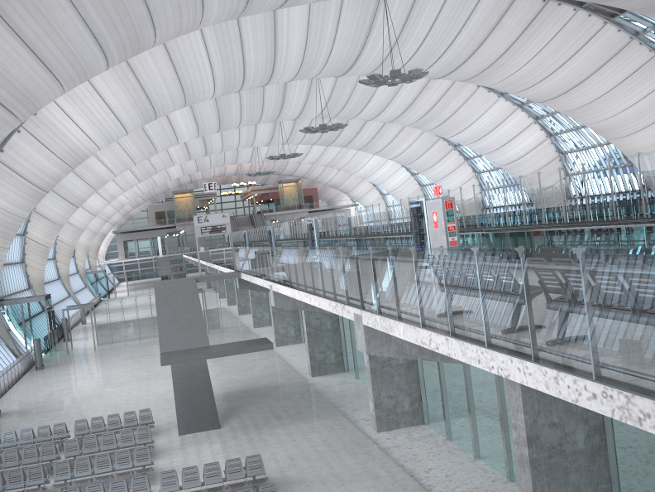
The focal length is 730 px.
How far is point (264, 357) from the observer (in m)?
38.8

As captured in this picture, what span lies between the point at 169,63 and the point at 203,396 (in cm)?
2202

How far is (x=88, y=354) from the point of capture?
157 ft

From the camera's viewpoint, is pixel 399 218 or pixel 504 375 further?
pixel 399 218

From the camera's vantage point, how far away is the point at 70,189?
60.3 meters

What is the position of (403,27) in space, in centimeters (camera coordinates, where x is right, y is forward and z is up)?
(473, 4501, 1347)

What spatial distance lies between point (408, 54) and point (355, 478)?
114 feet

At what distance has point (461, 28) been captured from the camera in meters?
45.7

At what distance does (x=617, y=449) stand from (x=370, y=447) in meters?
9.13

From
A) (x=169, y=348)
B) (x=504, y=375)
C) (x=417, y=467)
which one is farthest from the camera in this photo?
(x=169, y=348)

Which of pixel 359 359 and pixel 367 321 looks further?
pixel 359 359

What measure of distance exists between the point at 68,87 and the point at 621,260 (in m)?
27.6

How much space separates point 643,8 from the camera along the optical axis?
123 ft

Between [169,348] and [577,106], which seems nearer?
[169,348]

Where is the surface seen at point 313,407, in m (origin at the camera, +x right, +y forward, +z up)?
(-0.53, 26.71, -5.84)

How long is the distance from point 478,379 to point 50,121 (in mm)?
30767

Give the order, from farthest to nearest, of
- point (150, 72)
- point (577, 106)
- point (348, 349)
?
point (577, 106)
point (150, 72)
point (348, 349)

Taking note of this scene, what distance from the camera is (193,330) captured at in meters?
26.0

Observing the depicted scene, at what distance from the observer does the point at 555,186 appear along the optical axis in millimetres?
17676

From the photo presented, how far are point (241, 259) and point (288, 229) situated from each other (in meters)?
24.3

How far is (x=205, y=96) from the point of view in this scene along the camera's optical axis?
4779 centimetres

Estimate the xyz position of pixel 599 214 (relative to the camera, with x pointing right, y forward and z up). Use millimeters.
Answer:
(5943, 16096, 681)

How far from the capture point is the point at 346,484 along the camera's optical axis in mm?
18518
